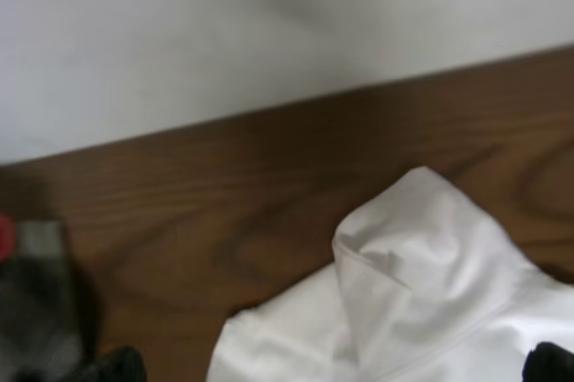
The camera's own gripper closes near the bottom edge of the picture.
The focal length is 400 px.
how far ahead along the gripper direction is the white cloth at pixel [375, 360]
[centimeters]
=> To be level with the white cloth at pixel [375, 360], the gripper must still advance 11.6 centimeters.
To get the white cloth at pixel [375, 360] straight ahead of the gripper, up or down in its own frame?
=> For pointing at the white cloth at pixel [375, 360], the required vertical shift in the tool frame is down.
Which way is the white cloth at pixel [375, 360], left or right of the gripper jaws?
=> For alignment with the white cloth at pixel [375, 360], the direction of travel is right.
